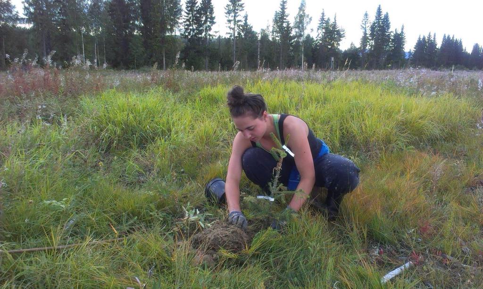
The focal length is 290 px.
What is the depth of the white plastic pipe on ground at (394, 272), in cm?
172.3
